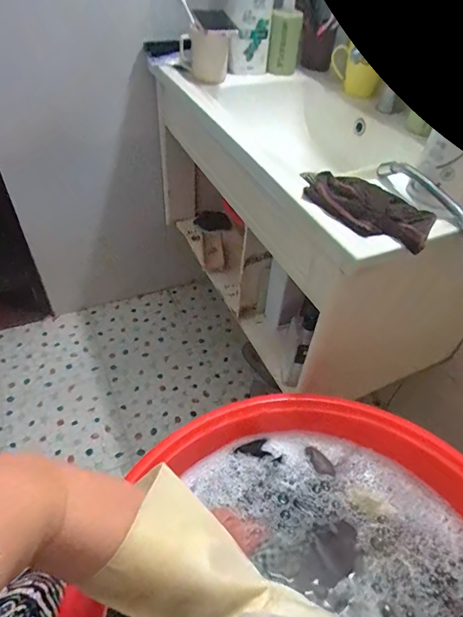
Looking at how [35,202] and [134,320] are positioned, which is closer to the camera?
[35,202]

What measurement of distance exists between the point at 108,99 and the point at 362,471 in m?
1.034

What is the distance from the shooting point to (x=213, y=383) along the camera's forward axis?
1.271 metres

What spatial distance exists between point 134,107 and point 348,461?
39.89 inches

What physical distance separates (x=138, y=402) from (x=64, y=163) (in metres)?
0.723

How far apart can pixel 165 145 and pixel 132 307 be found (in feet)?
1.931

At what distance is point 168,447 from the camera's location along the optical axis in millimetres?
510

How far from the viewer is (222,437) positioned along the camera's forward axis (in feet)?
1.825

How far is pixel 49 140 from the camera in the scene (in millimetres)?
1055

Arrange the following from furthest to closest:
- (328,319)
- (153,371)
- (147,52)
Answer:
(153,371) → (147,52) → (328,319)

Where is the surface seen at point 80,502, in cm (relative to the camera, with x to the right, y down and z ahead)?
(-10.8, 13.8, 29.0)

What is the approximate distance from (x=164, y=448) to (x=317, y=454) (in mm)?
218

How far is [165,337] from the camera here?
4.558 ft

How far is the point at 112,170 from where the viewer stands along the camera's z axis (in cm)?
128.6

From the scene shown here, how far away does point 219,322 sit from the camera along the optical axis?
1451 millimetres

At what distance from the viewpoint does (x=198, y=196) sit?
1.258 m

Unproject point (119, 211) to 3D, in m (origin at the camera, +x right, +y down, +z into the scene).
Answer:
(-0.388, -0.335, 1.408)

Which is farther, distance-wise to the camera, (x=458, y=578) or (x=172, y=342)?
(x=172, y=342)

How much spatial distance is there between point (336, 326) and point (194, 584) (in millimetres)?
424

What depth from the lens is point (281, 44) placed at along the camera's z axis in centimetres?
93.7

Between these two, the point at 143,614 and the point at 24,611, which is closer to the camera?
the point at 143,614

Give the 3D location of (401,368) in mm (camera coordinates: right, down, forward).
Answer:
(375, 132, 898)

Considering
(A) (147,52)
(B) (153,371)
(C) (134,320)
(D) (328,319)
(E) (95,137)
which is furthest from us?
(C) (134,320)
